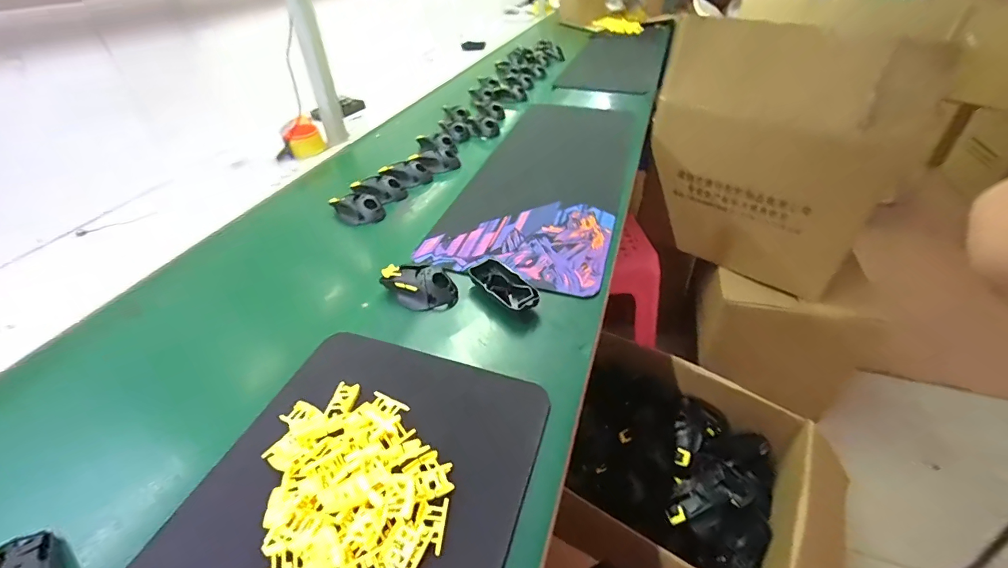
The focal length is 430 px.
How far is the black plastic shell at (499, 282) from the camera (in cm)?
62.2
